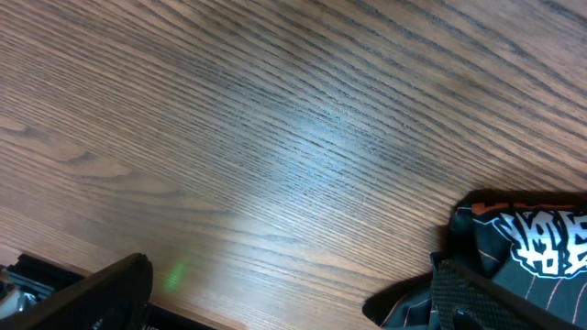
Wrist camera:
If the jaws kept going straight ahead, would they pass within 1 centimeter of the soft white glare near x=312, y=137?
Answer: no
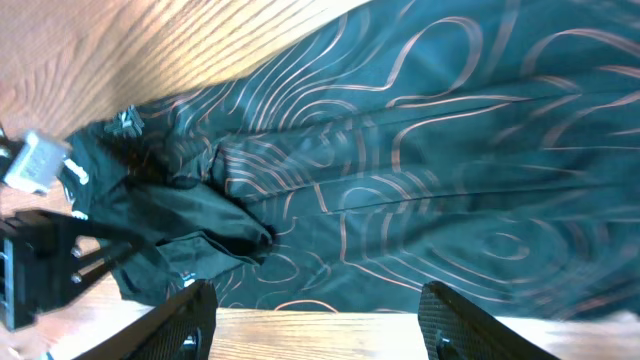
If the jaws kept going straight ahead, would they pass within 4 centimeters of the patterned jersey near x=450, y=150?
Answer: no
